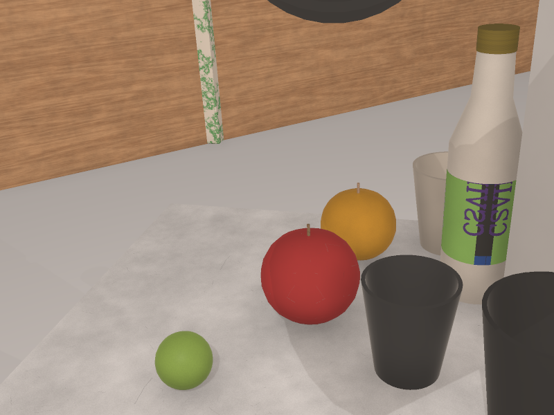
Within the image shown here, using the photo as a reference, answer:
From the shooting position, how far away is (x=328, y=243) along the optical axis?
1.624 ft

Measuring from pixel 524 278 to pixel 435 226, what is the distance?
0.211 metres

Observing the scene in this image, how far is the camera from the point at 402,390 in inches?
17.55

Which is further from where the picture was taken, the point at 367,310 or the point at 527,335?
the point at 367,310

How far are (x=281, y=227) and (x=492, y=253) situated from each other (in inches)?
9.70

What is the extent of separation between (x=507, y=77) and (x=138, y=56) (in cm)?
239.2

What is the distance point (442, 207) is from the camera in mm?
581

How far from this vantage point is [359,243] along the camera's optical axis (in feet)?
1.889

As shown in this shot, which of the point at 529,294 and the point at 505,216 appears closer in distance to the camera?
the point at 529,294

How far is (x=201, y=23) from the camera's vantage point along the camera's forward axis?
8.908 ft

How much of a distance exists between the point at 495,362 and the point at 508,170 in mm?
184

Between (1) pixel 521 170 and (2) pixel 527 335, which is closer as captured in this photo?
(2) pixel 527 335

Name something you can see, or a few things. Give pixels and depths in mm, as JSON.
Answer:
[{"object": "ball", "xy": [183, 360], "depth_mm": 435}, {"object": "bottle", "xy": [483, 167], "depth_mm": 481}, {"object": "cup", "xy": [410, 329], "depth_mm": 413}]

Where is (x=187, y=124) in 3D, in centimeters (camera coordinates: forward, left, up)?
(288.4, 42.2, 38.9)

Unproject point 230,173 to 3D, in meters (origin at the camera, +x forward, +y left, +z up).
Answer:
(2.619, 0.197, 0.146)

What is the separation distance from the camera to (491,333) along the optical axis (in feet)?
1.138

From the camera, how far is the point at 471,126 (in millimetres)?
481

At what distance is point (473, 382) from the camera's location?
449mm
